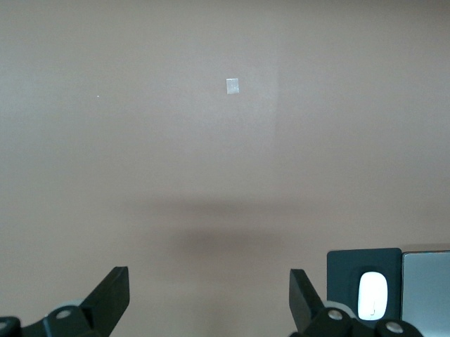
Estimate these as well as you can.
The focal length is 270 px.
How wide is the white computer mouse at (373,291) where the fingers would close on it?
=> 5.9 centimetres
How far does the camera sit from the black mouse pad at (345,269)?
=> 59.0 centimetres
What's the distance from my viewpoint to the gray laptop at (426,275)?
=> 58.0 centimetres
